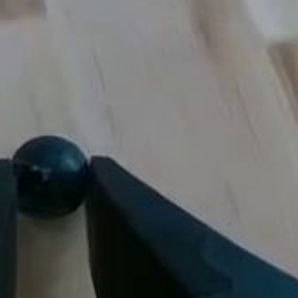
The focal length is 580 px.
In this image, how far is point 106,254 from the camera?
3.52 inches

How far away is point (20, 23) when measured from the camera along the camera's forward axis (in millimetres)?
129

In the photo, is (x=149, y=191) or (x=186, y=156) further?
(x=186, y=156)

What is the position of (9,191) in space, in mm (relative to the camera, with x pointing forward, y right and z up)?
(90, -22, -7)

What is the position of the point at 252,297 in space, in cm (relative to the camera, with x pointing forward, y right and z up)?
(6.5, 1.0, -1.5)

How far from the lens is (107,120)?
12.5cm

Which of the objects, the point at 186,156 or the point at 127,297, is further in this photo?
the point at 186,156

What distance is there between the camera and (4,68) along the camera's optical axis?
0.125 m

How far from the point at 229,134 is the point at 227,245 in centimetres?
5.4

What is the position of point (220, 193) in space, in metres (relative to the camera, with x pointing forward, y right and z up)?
(0.124, 0.013, -0.009)

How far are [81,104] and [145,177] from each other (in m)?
0.020

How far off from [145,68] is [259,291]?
0.239 feet

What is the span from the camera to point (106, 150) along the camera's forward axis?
12.3 cm

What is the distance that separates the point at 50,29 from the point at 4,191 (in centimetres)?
5.3

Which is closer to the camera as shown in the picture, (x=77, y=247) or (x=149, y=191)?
(x=149, y=191)

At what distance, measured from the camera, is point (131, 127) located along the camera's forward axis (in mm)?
125

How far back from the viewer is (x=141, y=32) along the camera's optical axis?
133 mm

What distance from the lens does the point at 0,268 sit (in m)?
0.070

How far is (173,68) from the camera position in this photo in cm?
13.1

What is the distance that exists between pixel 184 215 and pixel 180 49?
0.057 meters

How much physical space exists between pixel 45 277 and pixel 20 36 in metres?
0.053
